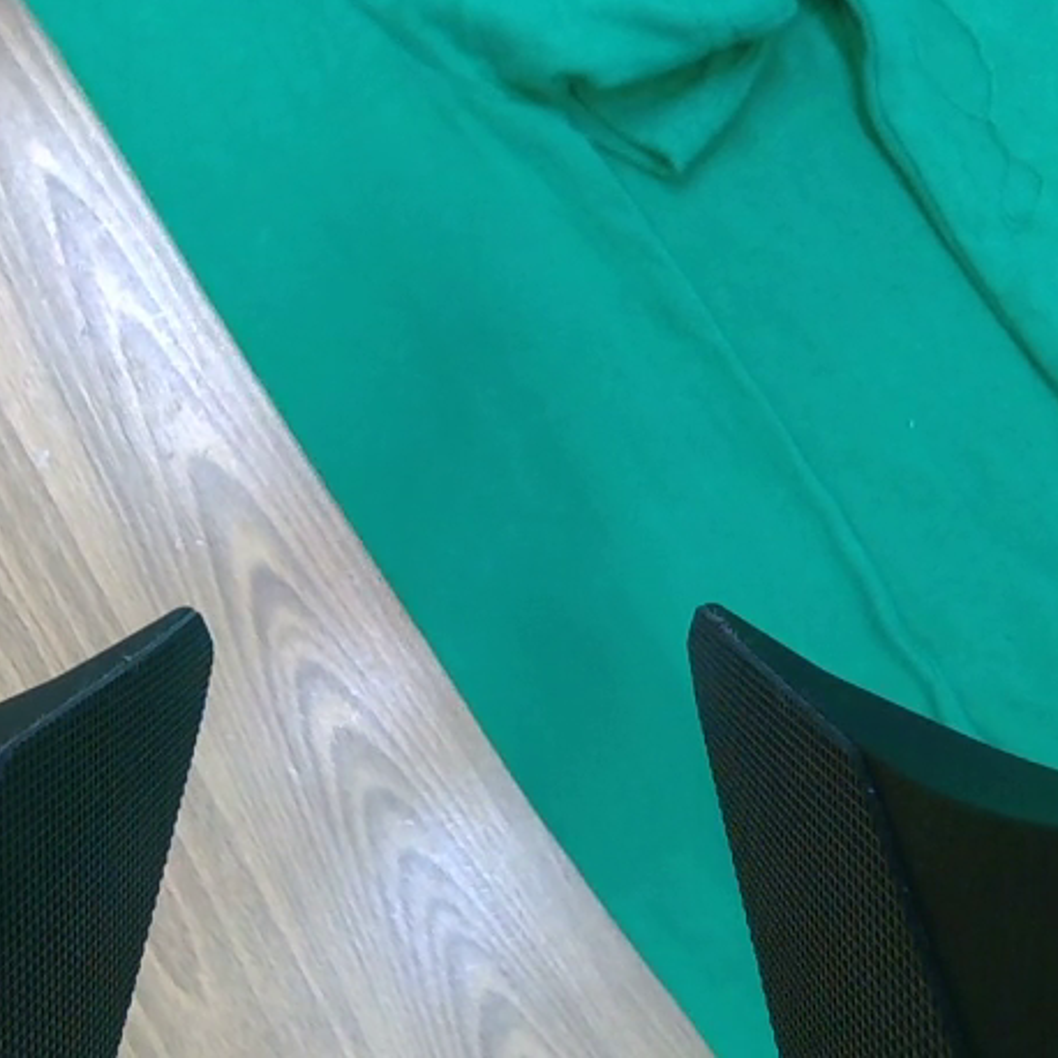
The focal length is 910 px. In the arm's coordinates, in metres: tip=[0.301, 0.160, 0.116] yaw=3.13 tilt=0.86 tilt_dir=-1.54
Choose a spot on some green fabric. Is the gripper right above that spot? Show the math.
Green fabric: at (629, 336)
Spot straight below the gripper: (478, 576)
Error right in the image ≈ 0.041 m
Error up in the image ≈ 0.064 m
Image right, in the arm's axes = (cos(yaw), sin(yaw)) = (cos(3.13), sin(3.13)) = (-1.000, 0.012)
Image up, in the arm's axes = (-sin(yaw), cos(yaw)) = (-0.012, -1.000)
Move = error right * image right + error up * image up = 0.041 * (-1.000, 0.012) + 0.064 * (-0.012, -1.000) = (-0.042, -0.064) m
New position = tip + move = (0.301, 0.160) + (-0.042, -0.064) = (0.259, 0.096) m
Length of the move = sqrt((-0.042)^2 + (-0.064)^2) = 0.077 m
Lined up (within 0.02 m)? 0.077 >= 0.02, so no
